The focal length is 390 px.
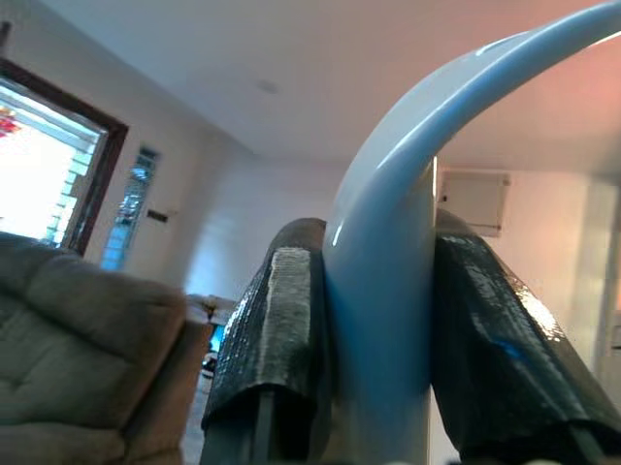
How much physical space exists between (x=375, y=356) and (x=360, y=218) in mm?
26

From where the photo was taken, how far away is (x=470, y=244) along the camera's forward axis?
7.0cm

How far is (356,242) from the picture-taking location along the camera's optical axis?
6.5cm

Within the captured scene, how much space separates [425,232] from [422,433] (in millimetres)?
42

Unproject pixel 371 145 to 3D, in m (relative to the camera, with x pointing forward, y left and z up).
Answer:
(0.070, -0.011, 0.014)

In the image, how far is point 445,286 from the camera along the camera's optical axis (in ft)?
0.21

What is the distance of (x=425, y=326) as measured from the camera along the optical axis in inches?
2.74

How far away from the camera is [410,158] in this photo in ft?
0.20

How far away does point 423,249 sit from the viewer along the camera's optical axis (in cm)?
6.6

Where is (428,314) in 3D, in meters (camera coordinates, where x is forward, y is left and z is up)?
(0.069, -0.021, -0.016)

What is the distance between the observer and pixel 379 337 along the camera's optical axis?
69mm

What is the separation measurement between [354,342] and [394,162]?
32 mm

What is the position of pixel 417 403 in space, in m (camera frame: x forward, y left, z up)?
(0.074, -0.020, -0.034)

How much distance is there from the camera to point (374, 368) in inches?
2.80

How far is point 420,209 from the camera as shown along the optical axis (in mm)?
64
